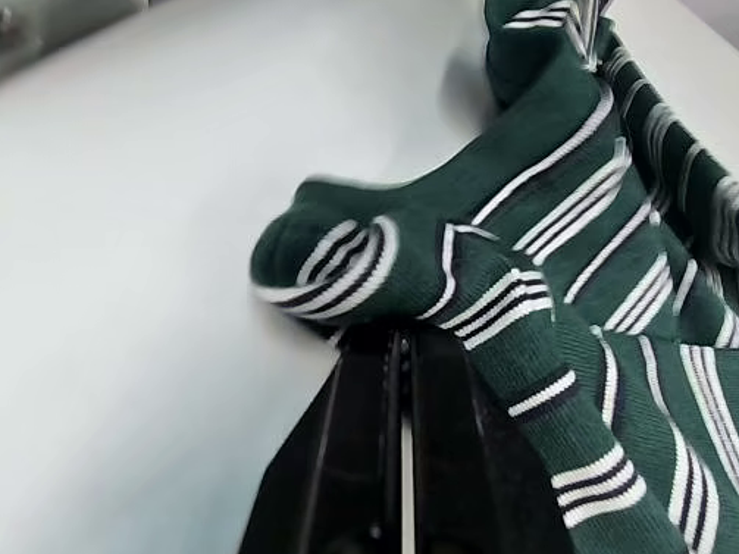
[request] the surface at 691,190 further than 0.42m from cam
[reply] No.
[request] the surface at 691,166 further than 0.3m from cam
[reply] No.
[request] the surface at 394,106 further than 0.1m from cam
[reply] Yes.
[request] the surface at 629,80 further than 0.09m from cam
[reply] Yes.
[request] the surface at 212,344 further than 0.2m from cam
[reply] No.
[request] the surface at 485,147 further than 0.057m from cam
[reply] Yes.
